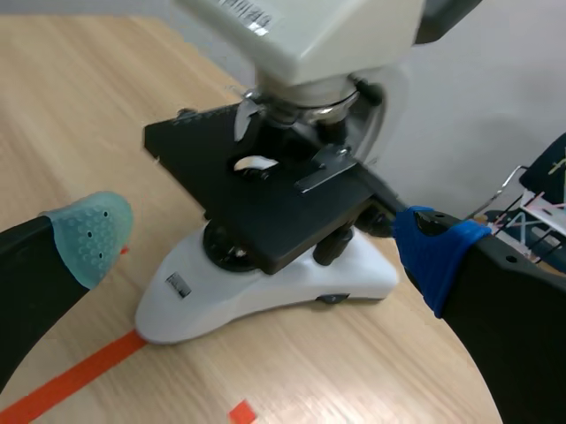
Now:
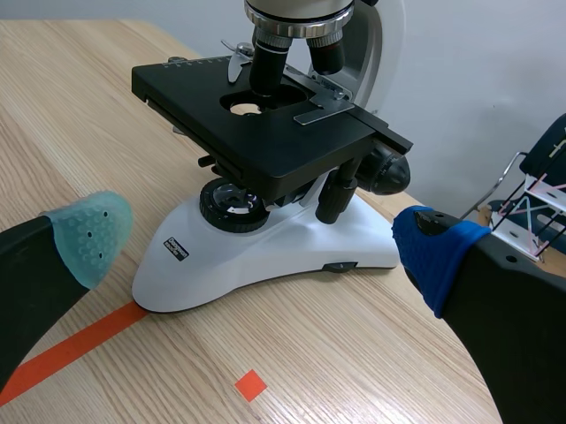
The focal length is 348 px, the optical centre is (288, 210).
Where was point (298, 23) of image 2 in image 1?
[304, 109]
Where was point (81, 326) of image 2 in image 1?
[87, 353]
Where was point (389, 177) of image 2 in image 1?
[385, 223]
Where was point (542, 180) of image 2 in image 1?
[540, 197]
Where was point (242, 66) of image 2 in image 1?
[250, 117]
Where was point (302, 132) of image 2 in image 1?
[302, 203]
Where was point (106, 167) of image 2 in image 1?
[113, 185]
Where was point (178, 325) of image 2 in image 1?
[177, 354]
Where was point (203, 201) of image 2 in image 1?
[206, 240]
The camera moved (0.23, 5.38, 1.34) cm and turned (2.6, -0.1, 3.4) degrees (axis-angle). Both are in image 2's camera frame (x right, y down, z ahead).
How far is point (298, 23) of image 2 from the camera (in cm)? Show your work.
Same point in image 1: (304, 109)
Lens distortion: small
Corrected for the turn = (304, 109) rotated by (-2.6, 0.1, -3.4) degrees = (299, 125)
Parallax in y = 125 − 23 = 102 px
Pixels from centre = 125 − 210 = -85 px
Depth = (focal length × move down − pixels from centre × move ahead) ÷ parallax = (348 × 5.38 − (-85) × 1.34) ÷ 102 = (1872.24 − (-113.9)) ÷ 102 = 1986.14 ÷ 102 = 19.5 cm
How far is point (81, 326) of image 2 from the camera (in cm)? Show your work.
Same point in image 1: (87, 353)
Lens distortion: small
Corrected for the turn = (87, 353) rotated by (-2.6, 0.1, -3.4) degrees = (93, 384)
Parallax in y = 384 − 326 = 58 px
Pixels from centre = 384 − 210 = 174 px
Depth = (focal length × move down − pixels from centre × move ahead) ÷ parallax = (348 × 5.38 − 174 × 1.34) ÷ 58 = (1872.24 − 233.16) ÷ 58 = 1639.08 ÷ 58 = 28.3 cm
